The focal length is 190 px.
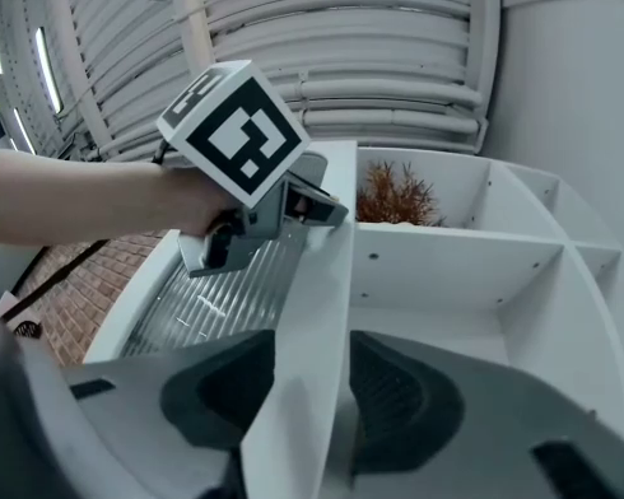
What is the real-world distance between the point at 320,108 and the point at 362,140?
1.468 ft

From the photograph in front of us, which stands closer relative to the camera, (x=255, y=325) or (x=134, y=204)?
(x=134, y=204)

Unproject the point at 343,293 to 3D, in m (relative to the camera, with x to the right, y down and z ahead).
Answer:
(0.029, 0.042, 0.180)

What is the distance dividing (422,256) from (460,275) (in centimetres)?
9.8

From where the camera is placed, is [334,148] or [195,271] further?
[334,148]

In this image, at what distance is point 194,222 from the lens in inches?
5.27

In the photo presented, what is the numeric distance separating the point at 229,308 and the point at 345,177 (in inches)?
10.88

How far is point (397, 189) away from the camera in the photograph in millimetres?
378

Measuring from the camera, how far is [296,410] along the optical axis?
0.395 ft

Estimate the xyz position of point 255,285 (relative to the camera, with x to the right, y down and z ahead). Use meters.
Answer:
(-0.065, 0.043, 0.217)

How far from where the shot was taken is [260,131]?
0.307 ft

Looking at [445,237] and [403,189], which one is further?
[403,189]

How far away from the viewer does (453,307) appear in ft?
1.21

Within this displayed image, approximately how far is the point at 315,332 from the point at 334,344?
0.062 feet

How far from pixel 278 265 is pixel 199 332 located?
0.12m

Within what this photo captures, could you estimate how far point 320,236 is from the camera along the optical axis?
236mm

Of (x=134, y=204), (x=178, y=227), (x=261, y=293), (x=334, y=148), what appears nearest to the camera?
(x=134, y=204)

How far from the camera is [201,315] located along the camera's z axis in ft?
0.65

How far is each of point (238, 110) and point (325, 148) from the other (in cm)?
41.1

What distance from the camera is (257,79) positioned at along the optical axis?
3.02 inches

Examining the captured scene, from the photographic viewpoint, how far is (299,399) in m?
0.13

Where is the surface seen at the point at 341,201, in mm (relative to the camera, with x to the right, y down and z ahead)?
(45, -70, 277)

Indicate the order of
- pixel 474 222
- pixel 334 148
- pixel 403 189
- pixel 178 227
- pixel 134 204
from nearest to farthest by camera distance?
pixel 134 204 → pixel 178 227 → pixel 403 189 → pixel 334 148 → pixel 474 222
